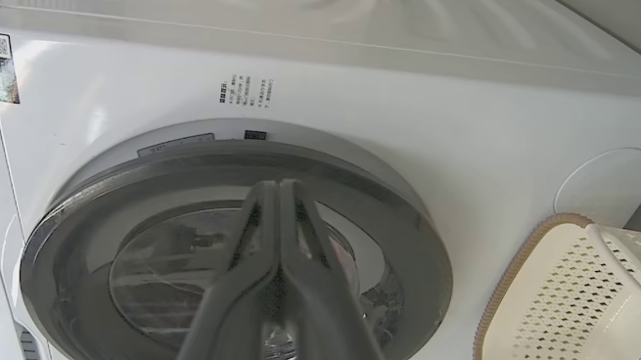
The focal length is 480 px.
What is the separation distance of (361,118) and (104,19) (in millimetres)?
257

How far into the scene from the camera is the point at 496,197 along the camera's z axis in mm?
538

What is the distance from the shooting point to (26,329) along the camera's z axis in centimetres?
60.1

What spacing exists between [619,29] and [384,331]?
1.615 ft

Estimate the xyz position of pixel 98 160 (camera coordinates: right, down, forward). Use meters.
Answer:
(-0.218, -0.019, 0.447)

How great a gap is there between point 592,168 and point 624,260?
0.375 feet

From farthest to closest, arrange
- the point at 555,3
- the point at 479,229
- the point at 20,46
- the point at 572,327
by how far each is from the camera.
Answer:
the point at 555,3, the point at 572,327, the point at 479,229, the point at 20,46

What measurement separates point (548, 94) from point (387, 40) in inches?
6.24

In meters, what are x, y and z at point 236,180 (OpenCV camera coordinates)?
(-0.079, 0.000, 0.439)

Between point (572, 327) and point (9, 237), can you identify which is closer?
point (9, 237)

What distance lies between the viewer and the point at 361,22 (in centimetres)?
52.0

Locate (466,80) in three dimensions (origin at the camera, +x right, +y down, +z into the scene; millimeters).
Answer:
(130, -91, 452)

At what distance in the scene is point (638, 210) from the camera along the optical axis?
60.1 centimetres

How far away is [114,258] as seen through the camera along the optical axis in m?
0.513

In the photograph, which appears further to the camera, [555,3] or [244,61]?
[555,3]

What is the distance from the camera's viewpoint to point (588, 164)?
0.525 meters

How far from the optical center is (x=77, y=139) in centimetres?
43.9

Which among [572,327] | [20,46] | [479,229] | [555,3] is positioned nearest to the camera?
[20,46]

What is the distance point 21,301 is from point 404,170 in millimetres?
490

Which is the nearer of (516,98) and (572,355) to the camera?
(516,98)

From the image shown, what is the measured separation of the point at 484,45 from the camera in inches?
20.42

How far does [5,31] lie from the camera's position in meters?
0.372

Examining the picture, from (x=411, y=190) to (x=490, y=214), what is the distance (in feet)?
0.386
